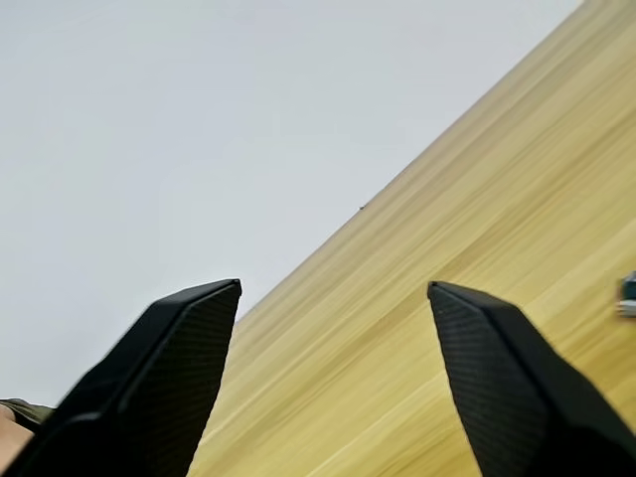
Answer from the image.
[INFO] measured distance the spot at pixel <220, 365> to the spot at pixel <276, 72> (mm): 663
[INFO] the spot at pixel <496, 280> distance to camera (mm): 263
[INFO] which farther the spot at pixel <535, 69> or the spot at pixel <300, 400>: spot at pixel <535, 69>
